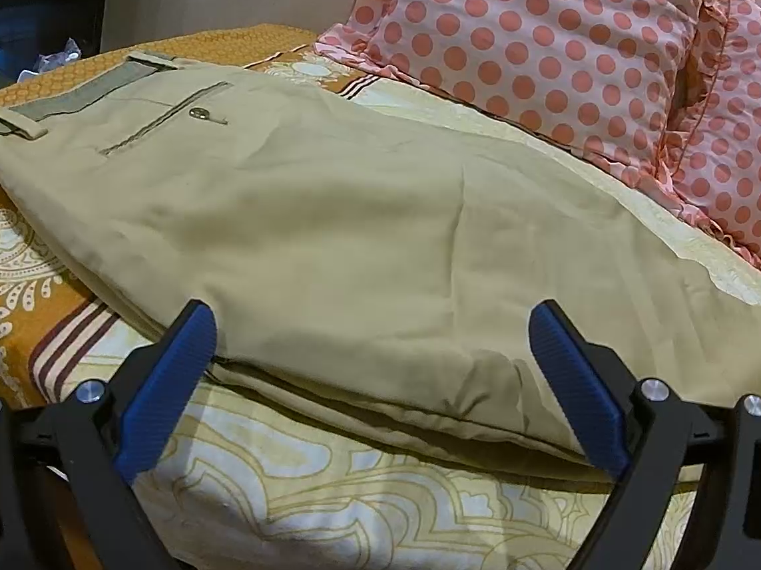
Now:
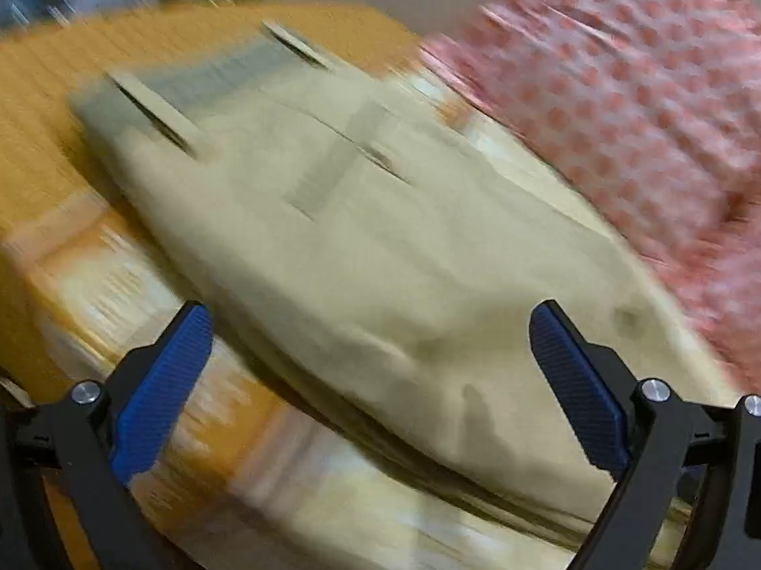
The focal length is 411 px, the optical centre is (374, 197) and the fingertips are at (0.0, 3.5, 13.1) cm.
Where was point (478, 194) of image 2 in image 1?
[313, 123]
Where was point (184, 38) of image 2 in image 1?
[61, 83]
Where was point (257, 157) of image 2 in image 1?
[81, 133]
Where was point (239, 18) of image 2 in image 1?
[111, 59]
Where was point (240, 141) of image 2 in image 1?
[73, 125]
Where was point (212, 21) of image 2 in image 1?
[87, 67]
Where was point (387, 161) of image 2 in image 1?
[206, 112]
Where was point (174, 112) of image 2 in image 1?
[25, 119]
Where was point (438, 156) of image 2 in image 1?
[269, 102]
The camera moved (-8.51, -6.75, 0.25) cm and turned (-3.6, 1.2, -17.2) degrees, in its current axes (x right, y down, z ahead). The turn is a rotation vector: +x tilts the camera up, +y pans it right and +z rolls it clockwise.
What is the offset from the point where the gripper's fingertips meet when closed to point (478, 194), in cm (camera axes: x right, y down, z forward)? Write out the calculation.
Same point in image 1: (313, 123)
Lens distortion: small
Without the rotation = (313, 123) rotated by (3.6, -1.2, 17.2) degrees = (332, 80)
Disparity in x = 332 - 478 = -146 px
Pixels from centre = 332 - 374 = -42 px
Depth = (focal length · move right - pixels from centre · move ahead) / disparity = (411 · (-8.51) - (-42) · 0.25) / (-146) = (-3497.61 - (-10.5)) / (-146) = -3487.11 / (-146) = 23.9 cm
Right of the camera ≈ 6.2 cm
Down from the camera ≈ -0.2 cm
From the fingertips = (right, down, depth) - fingertips = (6.2, -0.2, 23.9) - (0.0, 3.5, 13.1) = (6.2, -3.7, 10.8) cm
Between the fingers? no
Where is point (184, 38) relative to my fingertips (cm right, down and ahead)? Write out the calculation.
Same point in image 1: (61, 83)
Lens distortion: too large to triangulate
Depth by eye ≈ 21.9 cm
Right of the camera ≈ -11.7 cm
Down from the camera ≈ -9.8 cm
From the fingertips = (right, down, depth) - fingertips = (-11.7, -9.8, 21.9) - (0.0, 3.5, 13.1) = (-11.7, -13.3, 8.8) cm
Between the fingers? no
